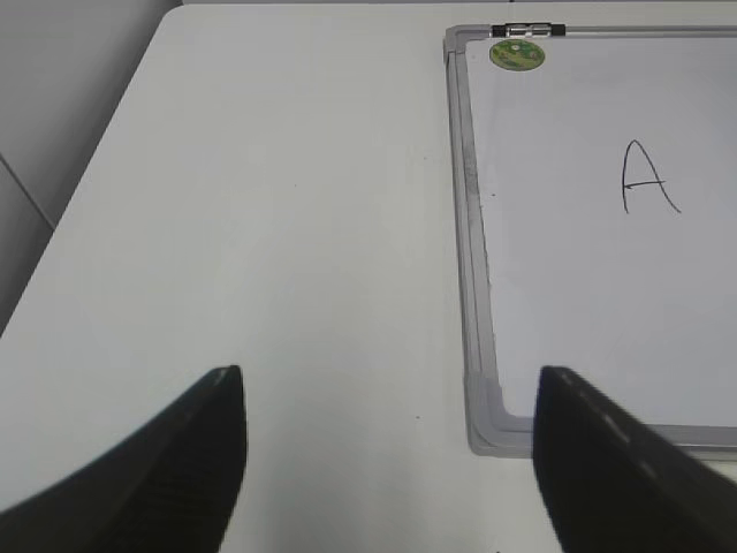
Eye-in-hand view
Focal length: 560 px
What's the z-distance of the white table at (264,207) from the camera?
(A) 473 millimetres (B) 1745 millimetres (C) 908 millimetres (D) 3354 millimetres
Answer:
A
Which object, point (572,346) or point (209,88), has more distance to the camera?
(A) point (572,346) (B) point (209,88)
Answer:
B
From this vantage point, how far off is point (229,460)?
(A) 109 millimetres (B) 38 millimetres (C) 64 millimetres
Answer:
A
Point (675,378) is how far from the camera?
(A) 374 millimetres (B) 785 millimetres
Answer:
A
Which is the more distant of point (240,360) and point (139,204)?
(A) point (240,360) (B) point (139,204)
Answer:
B
